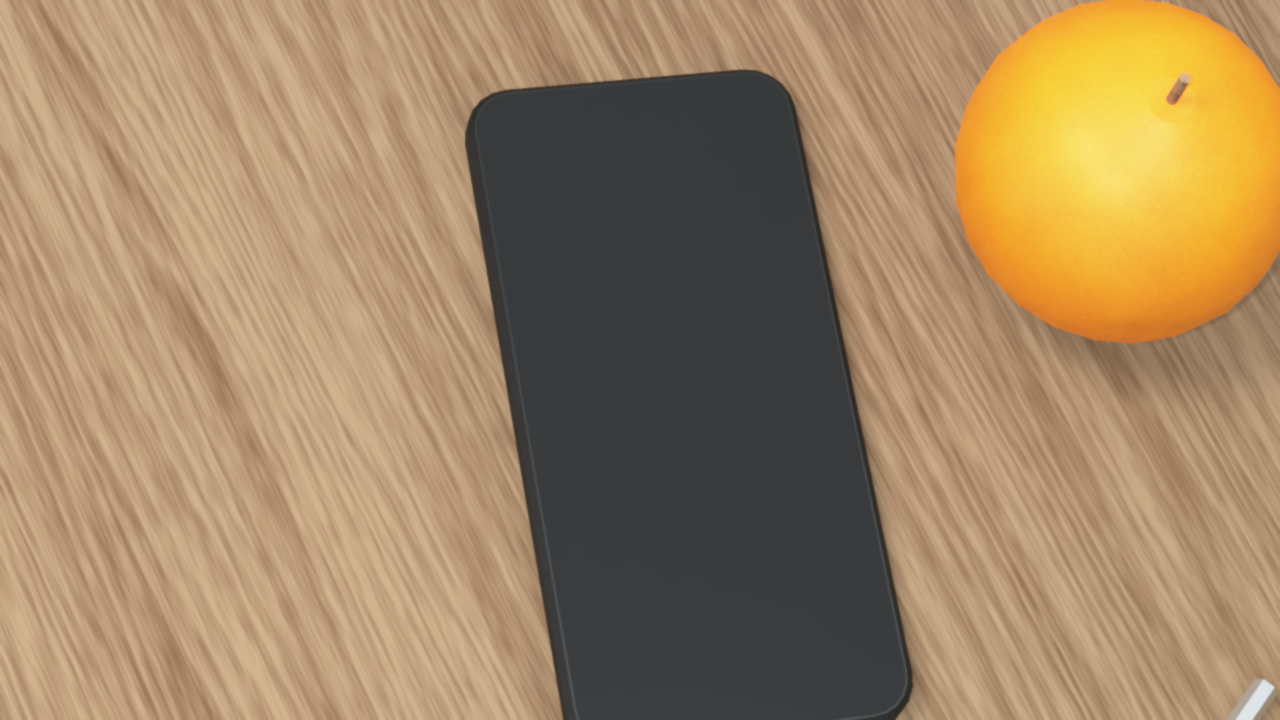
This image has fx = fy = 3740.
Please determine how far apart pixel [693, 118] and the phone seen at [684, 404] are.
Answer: About 70 mm
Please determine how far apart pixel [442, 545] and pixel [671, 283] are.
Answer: About 79 mm
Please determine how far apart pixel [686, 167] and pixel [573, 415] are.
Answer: About 67 mm
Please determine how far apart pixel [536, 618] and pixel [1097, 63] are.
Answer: About 169 mm
